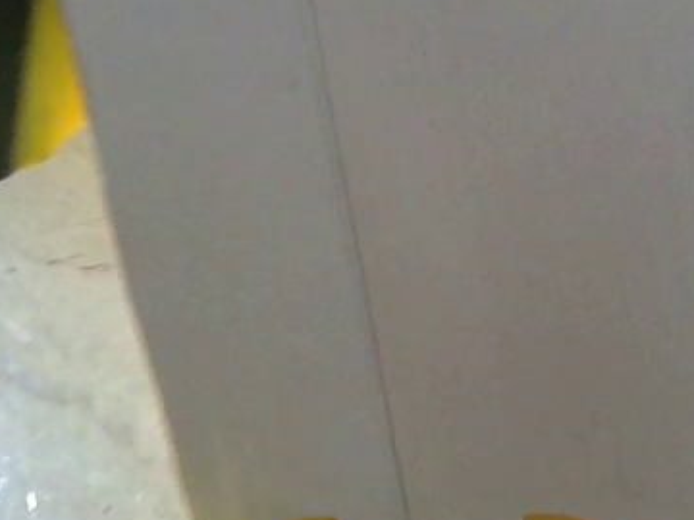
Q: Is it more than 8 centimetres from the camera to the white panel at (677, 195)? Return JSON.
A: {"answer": true}
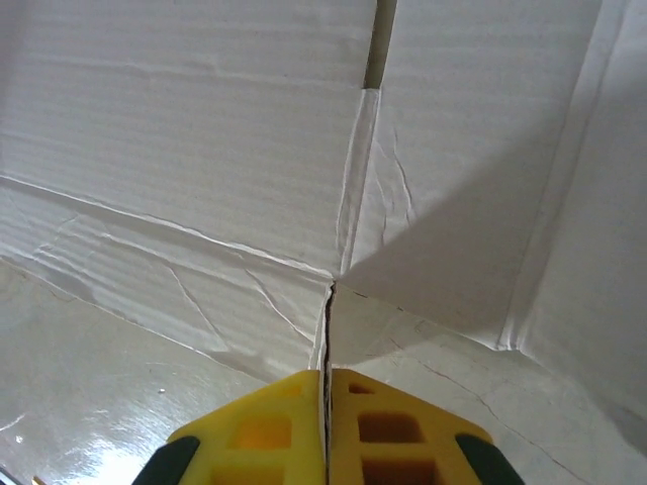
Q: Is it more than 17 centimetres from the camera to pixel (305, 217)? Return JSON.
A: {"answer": false}
